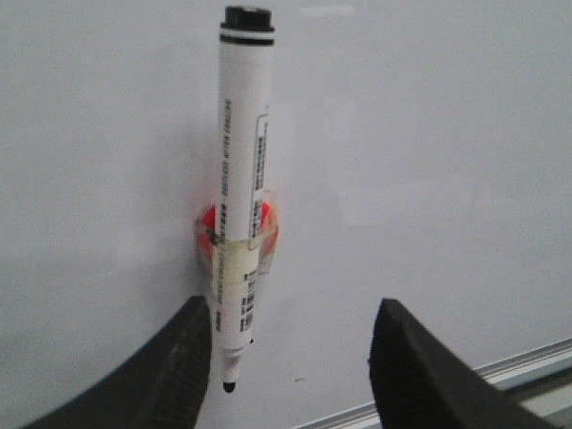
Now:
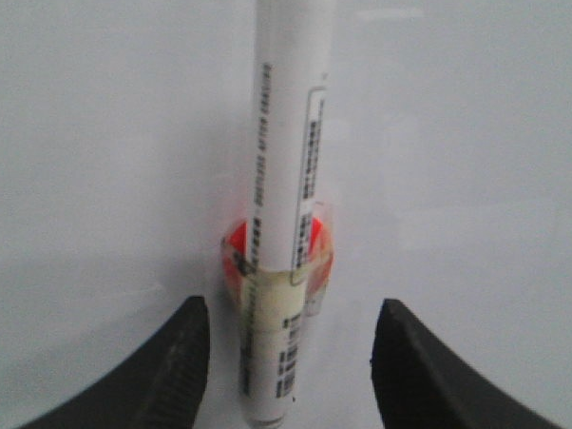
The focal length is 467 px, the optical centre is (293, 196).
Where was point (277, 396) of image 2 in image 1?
[241, 330]
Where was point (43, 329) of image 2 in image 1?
[56, 294]
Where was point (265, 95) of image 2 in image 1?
[227, 120]
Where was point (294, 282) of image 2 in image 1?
[250, 248]
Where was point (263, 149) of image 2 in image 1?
[227, 157]
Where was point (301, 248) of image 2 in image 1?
[255, 224]
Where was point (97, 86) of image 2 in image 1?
[99, 108]
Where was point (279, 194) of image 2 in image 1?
[239, 187]
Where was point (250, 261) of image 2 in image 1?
[219, 234]
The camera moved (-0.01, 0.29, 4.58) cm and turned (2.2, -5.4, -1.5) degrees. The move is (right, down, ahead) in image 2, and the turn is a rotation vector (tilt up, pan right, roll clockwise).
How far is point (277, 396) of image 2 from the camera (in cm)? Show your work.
Same point in image 1: (241, 330)
Lens distortion: small
Corrected for the turn = (241, 330) rotated by (-2.2, 5.4, 1.5) degrees = (281, 348)
Disparity in y = 348 - 396 = -48 px
Pixels from centre = 348 - 196 = 152 px
Depth = (focal length * move down - pixels from centre * move ahead) / disparity = (467 * 0.29 - 152 * 4.58) / (-48) = (135.43 - 696.16) / (-48) = -560.73 / (-48) = 11.7 cm
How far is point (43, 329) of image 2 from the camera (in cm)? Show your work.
Same point in image 1: (56, 294)
Lens distortion: small
Corrected for the turn = (56, 294) rotated by (-2.2, 5.4, 1.5) degrees = (105, 303)
Disparity in x = 105 - 43 = 62 px
Pixels from centre = 105 - 293 = -188 px
Depth = (focal length * move right - pixels from centre * move ahead) / disparity = (467 * (-0.01) - (-188) * 4.58) / 62 = (-4.67 - (-861.04)) / 62 = 856.37 / 62 = 13.8 cm
